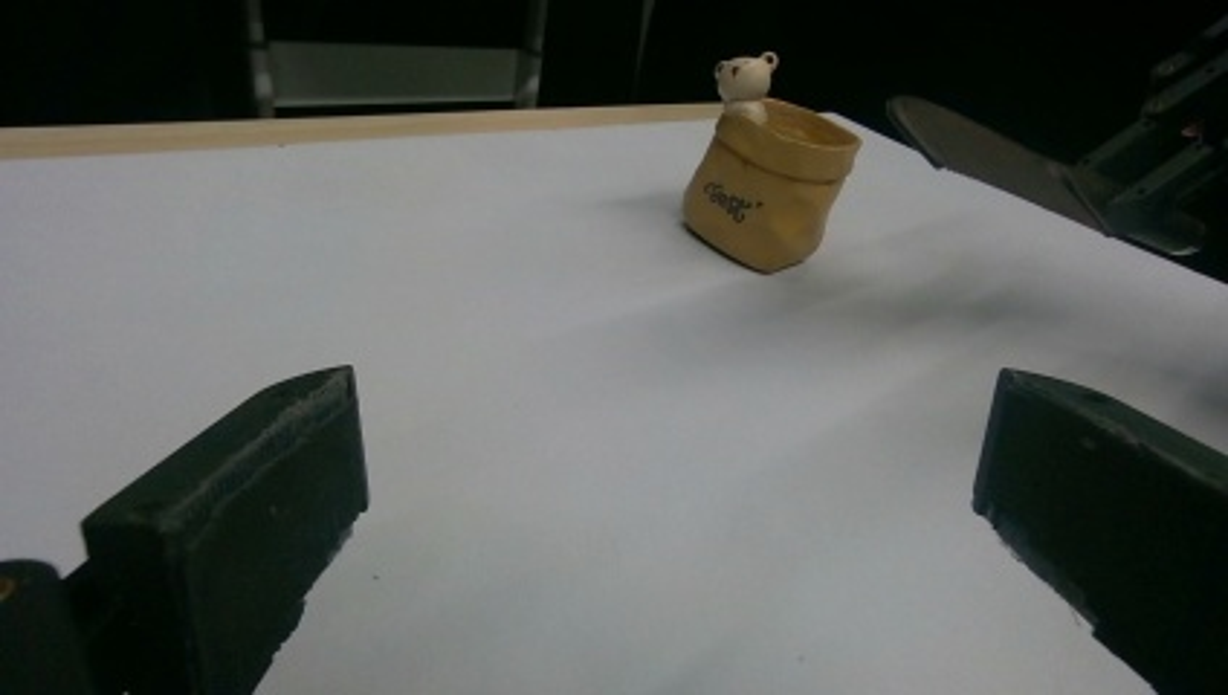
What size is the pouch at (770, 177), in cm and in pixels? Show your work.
Physical span ≈ 10.2 cm
Edge pixels: (733, 260), (802, 109)
Apparent span = √((802 − 733)² + (260 − 109)²) = 166 px
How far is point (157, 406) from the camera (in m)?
0.204
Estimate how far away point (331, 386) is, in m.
0.079
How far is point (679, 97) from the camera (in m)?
1.790
